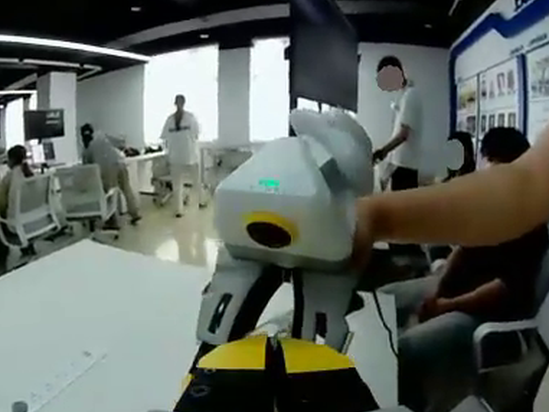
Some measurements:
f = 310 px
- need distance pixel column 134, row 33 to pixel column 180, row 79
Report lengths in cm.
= 132
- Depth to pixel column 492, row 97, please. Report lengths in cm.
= 229
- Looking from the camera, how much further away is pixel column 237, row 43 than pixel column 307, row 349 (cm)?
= 467
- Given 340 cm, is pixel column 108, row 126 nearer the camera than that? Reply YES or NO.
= NO.
